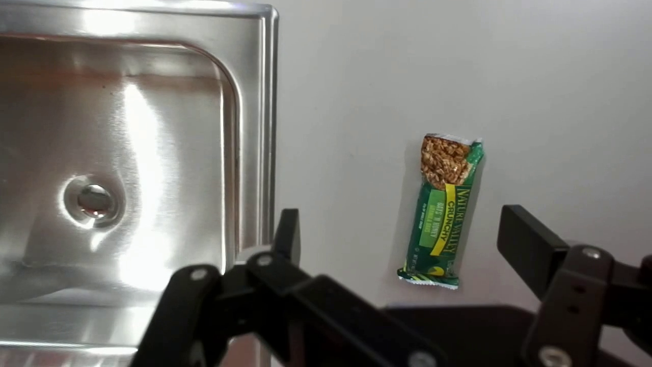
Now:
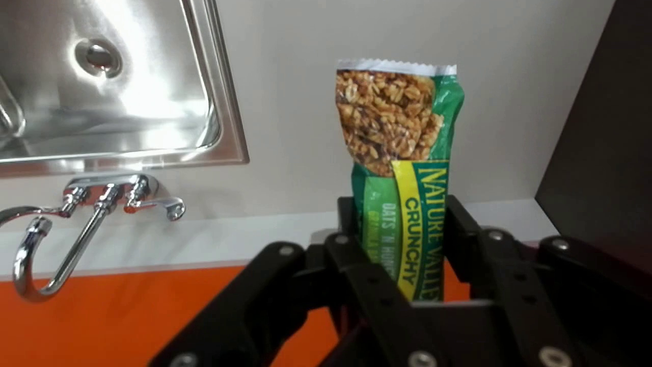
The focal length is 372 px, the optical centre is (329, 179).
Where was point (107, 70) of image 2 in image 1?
[99, 217]
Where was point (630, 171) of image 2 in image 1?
out of view
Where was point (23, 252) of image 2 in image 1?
out of view
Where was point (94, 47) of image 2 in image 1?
[93, 186]
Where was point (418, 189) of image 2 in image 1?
moved
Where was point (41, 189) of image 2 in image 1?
out of view
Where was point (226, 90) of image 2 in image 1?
hidden
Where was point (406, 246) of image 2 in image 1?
moved
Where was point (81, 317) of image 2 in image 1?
out of view
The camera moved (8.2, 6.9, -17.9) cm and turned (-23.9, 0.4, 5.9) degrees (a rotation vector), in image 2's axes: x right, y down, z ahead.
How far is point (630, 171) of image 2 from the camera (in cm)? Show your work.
Same point in image 1: out of view, so can't triangulate
Depth by eye ≈ 48.8 cm
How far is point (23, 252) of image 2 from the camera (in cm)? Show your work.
Same point in image 1: out of view, so can't triangulate
Depth by eye ≈ 43.3 cm
